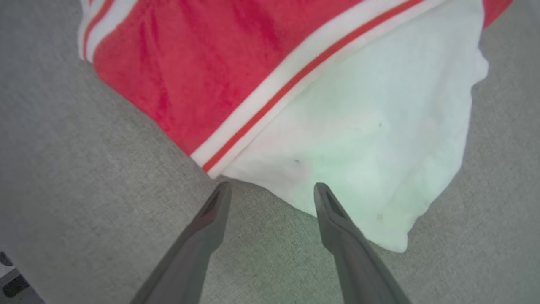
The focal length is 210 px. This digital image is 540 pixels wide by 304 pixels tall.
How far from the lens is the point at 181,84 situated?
112 millimetres

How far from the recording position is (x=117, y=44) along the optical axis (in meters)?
0.109

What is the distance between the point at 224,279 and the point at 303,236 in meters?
0.058

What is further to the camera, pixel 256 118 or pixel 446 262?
pixel 446 262

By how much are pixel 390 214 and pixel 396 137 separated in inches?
1.86

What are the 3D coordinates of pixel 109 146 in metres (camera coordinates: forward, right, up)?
(0.116, -0.089, 0.003)

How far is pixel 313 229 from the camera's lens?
0.137 m

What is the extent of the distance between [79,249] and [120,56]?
0.114 meters

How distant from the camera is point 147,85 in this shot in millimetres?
110

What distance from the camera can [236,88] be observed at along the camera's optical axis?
0.115 meters

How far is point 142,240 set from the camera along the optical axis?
0.123 m

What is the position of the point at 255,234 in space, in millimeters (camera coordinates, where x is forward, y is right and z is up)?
(131, -9, -52)

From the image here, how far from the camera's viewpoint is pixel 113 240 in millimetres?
121

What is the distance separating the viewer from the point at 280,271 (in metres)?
0.136

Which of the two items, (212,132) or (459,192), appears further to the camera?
(459,192)

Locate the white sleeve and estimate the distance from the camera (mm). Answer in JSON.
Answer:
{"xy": [371, 139], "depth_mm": 120}

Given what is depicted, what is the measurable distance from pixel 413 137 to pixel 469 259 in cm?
13.2
